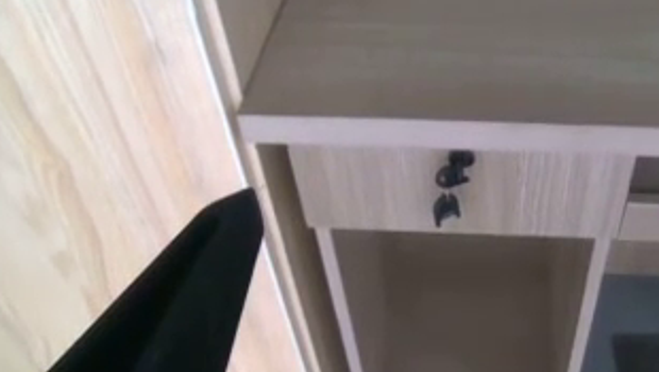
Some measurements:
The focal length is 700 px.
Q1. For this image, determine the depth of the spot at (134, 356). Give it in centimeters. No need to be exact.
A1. Somewhere near 10 centimeters.

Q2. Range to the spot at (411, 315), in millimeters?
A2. Approximately 943 millimeters.

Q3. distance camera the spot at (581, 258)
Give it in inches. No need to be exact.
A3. The spot at (581, 258) sits about 26 inches away.

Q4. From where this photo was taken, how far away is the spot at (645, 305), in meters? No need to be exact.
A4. About 1.01 meters from the camera.

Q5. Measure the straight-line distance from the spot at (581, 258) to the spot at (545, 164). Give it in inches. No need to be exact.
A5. About 7 inches, straight-line.

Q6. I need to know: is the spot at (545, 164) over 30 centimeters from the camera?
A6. Yep

